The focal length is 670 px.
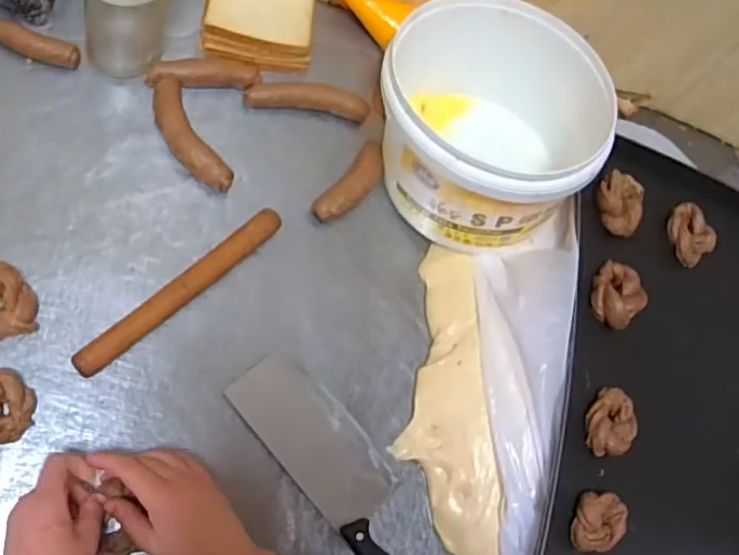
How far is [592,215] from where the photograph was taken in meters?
0.716

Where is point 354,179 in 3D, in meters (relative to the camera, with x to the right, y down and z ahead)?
(-0.015, -0.102, 0.695)

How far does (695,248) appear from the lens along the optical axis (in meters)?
0.769

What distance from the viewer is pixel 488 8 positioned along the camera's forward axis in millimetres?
698

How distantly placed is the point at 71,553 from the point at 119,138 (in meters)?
0.416

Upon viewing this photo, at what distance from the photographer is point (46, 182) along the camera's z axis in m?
0.592

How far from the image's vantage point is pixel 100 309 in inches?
22.62

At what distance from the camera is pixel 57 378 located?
0.544 m

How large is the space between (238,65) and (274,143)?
0.325 feet

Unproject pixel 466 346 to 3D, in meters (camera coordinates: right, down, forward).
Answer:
(0.101, 0.071, 0.673)

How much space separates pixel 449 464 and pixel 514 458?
0.212 feet

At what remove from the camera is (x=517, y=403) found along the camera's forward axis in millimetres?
644

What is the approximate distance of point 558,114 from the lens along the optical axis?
0.723 meters

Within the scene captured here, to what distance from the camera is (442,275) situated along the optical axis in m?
0.706

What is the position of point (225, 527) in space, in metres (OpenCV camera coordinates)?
(-0.100, 0.196, 0.483)

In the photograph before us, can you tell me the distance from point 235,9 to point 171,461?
50.3 centimetres
